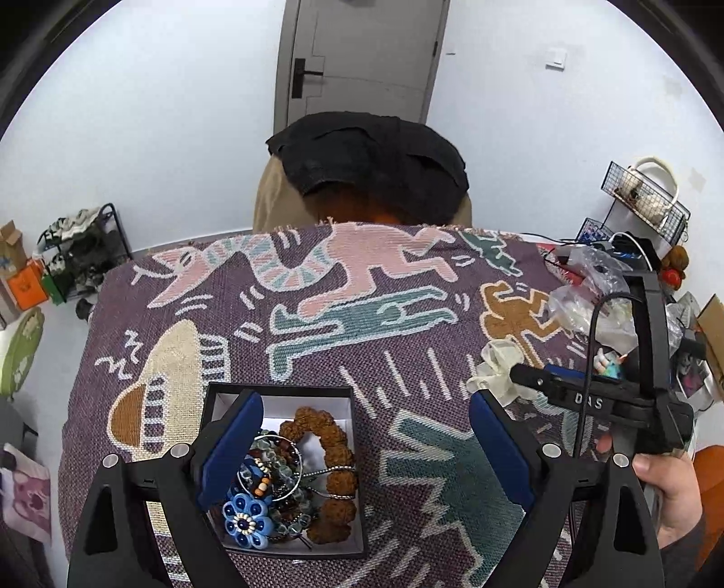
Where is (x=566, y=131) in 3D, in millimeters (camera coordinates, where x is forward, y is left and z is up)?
(619, -708, 643)

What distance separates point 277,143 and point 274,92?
0.968 m

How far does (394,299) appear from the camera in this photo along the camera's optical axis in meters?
0.339

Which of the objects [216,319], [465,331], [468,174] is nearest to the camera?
[216,319]

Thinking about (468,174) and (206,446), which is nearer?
(206,446)

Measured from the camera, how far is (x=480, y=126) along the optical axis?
39.55 inches

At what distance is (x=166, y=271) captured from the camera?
0.308m

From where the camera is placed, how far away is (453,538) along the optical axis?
0.521 feet

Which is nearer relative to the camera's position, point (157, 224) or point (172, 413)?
point (172, 413)

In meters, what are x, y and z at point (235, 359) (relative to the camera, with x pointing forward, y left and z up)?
(0.250, 0.126, -0.044)

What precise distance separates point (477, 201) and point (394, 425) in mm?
1253

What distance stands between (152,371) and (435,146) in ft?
2.294

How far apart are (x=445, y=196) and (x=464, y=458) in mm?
561

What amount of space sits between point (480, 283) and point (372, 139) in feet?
1.324

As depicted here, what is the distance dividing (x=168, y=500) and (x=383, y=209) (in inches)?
27.04

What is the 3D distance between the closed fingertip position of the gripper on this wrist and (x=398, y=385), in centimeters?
13.4

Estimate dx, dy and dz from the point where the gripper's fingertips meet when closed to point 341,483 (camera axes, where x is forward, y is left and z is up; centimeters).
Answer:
(0.9, 1.3, -6.2)

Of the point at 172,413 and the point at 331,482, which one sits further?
the point at 172,413

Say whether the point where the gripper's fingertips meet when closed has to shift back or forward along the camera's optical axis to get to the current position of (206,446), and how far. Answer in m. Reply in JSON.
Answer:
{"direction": "back", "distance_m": 0.059}

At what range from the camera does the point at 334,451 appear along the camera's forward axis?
0.154 meters

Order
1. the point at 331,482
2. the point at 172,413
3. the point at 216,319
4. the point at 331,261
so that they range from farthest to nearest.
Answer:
the point at 331,261 → the point at 216,319 → the point at 172,413 → the point at 331,482

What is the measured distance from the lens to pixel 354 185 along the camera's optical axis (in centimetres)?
55.0

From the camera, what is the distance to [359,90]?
114.2 cm

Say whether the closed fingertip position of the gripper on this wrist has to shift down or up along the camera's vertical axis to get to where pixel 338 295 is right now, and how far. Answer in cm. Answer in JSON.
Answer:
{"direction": "up", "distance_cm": 5.8}

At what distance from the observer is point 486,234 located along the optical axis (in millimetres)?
476

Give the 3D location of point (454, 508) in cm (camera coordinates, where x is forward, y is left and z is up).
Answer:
(17.8, -7.4, -15.8)

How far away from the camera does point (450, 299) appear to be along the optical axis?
13.89 inches
